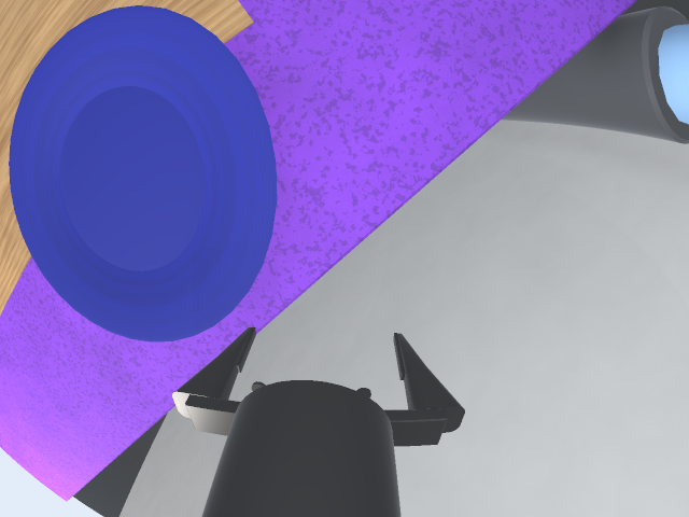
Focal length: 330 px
nearer to lens (the plate at (144, 173) / the spot at pixel (398, 277)) - the plate at (144, 173)
the spot at pixel (413, 341) distance to camera - 29.6 centimeters
range the spot at pixel (520, 35) to the plate at (144, 173) - 20.9 centimeters
the spot at pixel (312, 49) to the spot at pixel (436, 232) dist - 32.4 centimeters
the spot at pixel (464, 389) compared to the spot at pixel (520, 35), nearer - the spot at pixel (520, 35)
the spot at pixel (436, 232) camera distance - 42.1 centimeters
depth of the spot at pixel (385, 158) - 15.5 centimeters
the spot at pixel (312, 49) z-depth - 13.4 centimeters
